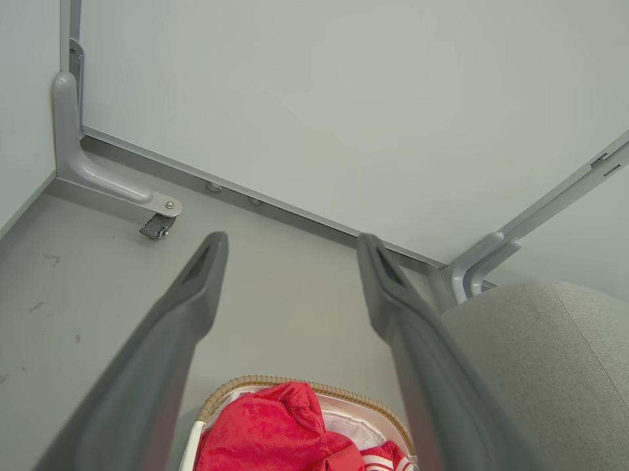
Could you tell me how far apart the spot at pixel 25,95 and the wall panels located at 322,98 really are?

approx. 42.6 cm

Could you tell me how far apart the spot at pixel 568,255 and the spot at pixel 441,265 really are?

approx. 33.4 cm

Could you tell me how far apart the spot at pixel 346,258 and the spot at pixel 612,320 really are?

approx. 50.4 cm

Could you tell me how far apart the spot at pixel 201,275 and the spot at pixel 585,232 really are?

approx. 103.5 cm

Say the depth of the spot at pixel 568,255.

approx. 90.9 cm

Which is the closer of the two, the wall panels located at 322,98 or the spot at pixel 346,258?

the wall panels located at 322,98

